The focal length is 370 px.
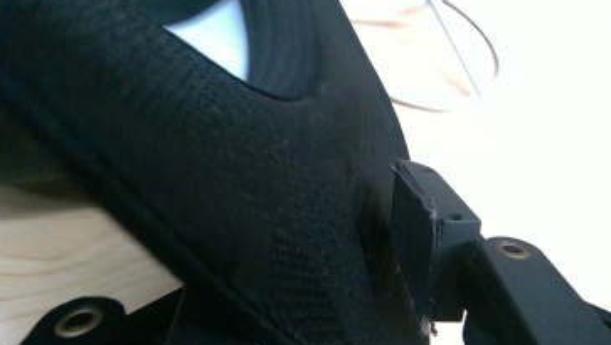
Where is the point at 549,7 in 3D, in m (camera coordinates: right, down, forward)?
(0.212, -0.144, 0.313)

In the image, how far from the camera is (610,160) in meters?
0.213

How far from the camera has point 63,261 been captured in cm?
12.5

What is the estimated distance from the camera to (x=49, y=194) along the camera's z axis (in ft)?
0.450

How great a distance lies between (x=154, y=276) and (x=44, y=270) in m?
0.035

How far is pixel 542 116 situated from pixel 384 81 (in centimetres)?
10.4

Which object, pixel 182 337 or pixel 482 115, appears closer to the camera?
pixel 182 337

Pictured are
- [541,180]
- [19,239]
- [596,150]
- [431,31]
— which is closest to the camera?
[19,239]

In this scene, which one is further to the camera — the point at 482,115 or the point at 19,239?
the point at 482,115

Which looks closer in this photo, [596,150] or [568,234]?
[568,234]

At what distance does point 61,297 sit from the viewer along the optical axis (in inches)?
4.68

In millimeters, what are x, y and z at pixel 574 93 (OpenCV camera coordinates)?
(185, -54, 246)

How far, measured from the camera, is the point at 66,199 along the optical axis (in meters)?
0.138

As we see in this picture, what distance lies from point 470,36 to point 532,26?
0.245 ft

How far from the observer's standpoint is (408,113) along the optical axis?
20.1cm

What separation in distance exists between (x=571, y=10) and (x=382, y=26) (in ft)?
0.668

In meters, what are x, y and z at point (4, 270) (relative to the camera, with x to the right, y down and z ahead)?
(-0.098, 0.032, 0.120)

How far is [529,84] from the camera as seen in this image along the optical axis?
24.0 centimetres

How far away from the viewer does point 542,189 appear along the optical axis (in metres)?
0.189

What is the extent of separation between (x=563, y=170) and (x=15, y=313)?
253 millimetres

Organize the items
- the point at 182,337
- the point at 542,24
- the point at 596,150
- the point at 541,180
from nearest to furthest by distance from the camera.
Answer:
the point at 182,337 < the point at 541,180 < the point at 596,150 < the point at 542,24

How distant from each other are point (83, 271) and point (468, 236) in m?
0.122

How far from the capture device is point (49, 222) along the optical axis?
0.131 m
